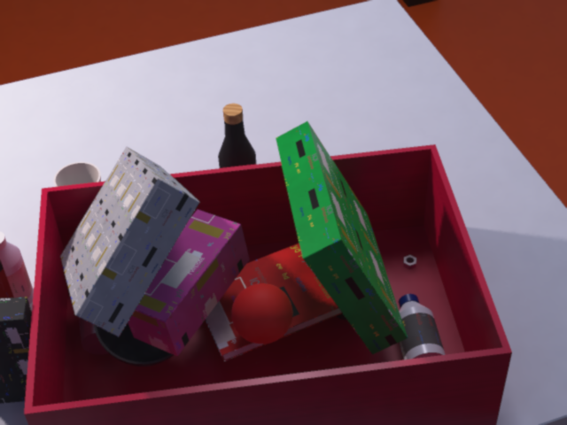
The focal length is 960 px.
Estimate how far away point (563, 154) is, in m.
3.110
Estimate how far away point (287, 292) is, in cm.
140.6
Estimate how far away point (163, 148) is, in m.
1.751
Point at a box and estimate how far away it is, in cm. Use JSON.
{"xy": [338, 239], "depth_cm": 116.7}
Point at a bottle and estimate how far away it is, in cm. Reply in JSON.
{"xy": [418, 329], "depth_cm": 135.9}
